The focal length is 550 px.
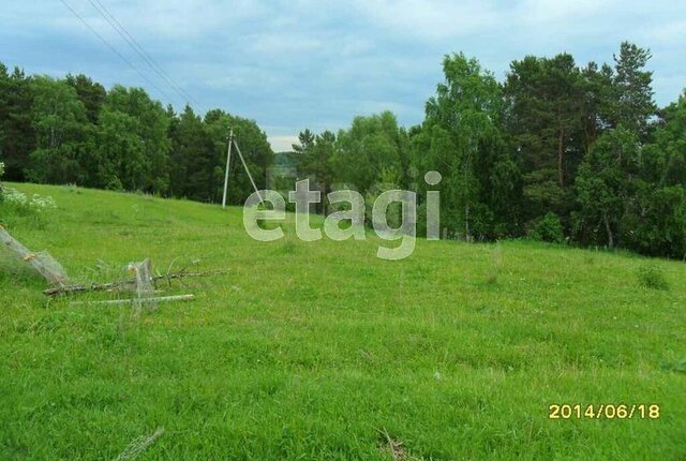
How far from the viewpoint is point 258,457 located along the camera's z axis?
3.95 meters

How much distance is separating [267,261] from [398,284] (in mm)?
4187

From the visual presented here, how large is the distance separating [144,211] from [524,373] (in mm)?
27986

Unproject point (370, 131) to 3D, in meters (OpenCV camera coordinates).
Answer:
(3.64, -13.19, 73.62)

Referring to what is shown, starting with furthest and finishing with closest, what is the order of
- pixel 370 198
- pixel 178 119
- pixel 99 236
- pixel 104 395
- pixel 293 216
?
pixel 178 119 → pixel 370 198 → pixel 293 216 → pixel 99 236 → pixel 104 395

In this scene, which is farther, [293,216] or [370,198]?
[370,198]

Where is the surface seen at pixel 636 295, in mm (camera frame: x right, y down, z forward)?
(5491, 1215, 10367)

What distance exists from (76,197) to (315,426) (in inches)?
1237

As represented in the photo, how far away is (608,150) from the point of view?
126ft

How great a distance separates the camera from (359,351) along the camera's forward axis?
6.26m

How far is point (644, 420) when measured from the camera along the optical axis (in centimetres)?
438

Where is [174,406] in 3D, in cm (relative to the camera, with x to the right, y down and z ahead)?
(-142, 148, 466)

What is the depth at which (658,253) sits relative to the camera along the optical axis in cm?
3750

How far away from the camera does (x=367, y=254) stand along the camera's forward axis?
15758 mm

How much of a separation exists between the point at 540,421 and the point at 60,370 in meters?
4.46

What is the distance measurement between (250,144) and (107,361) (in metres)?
70.9

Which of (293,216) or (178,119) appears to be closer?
(293,216)

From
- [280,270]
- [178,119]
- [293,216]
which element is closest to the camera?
[280,270]

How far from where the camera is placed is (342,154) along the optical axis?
241 ft

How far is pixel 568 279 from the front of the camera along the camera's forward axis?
12.0 m

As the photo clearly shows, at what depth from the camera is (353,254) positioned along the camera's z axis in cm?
1550

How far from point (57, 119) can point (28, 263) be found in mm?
53677

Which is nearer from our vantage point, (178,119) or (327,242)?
(327,242)
